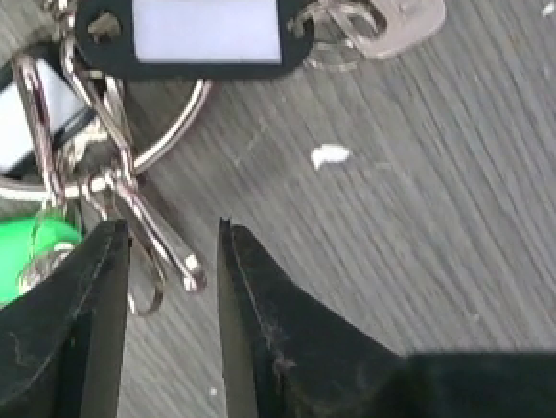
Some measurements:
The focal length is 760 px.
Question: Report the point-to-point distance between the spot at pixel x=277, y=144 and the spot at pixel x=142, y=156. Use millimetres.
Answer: 31mm

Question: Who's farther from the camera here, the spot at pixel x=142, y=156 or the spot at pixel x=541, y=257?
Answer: the spot at pixel x=541, y=257

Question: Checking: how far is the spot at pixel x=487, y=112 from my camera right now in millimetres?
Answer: 179mm

